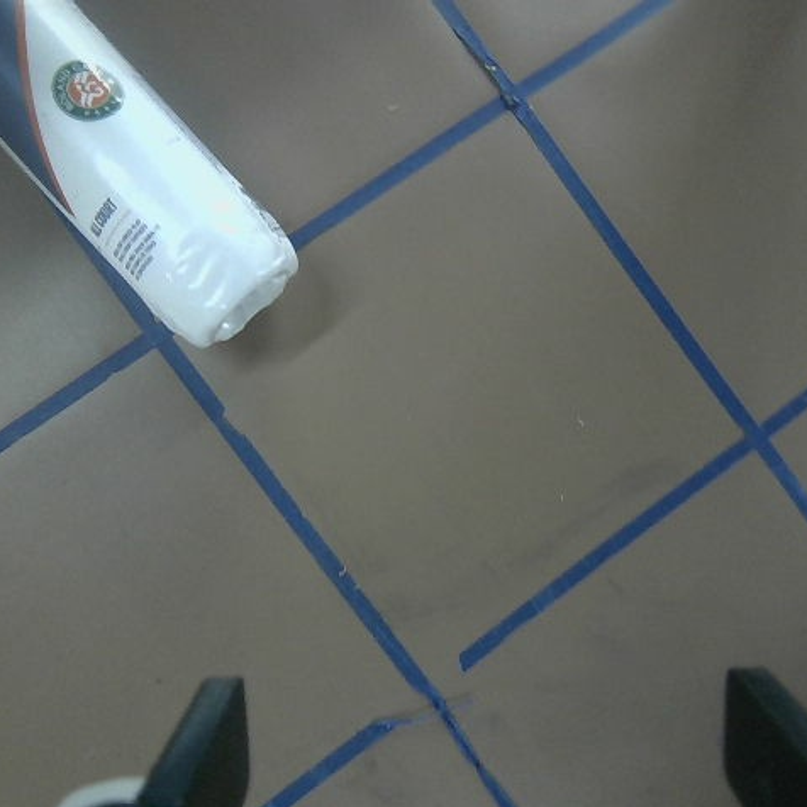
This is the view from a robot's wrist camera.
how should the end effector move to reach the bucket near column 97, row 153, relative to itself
left 160 mm, up 152 mm, forward 209 mm

